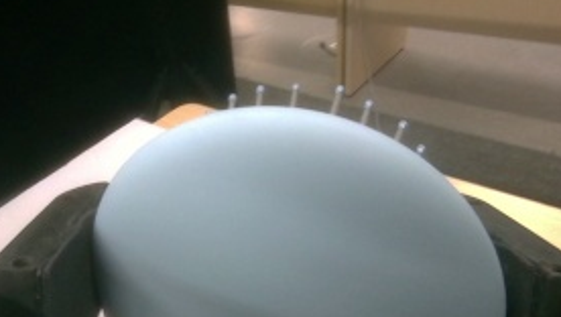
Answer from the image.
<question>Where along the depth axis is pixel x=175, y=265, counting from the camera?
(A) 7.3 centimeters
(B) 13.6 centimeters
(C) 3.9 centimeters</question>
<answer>A</answer>
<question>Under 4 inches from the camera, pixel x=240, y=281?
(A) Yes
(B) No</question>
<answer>A</answer>
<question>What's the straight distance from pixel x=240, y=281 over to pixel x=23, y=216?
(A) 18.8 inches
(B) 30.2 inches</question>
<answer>A</answer>
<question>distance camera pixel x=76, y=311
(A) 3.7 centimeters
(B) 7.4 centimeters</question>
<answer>B</answer>
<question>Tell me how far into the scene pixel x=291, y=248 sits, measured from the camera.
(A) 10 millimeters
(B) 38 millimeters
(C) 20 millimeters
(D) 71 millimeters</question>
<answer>D</answer>
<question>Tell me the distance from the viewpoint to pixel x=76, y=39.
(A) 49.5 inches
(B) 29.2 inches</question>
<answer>A</answer>
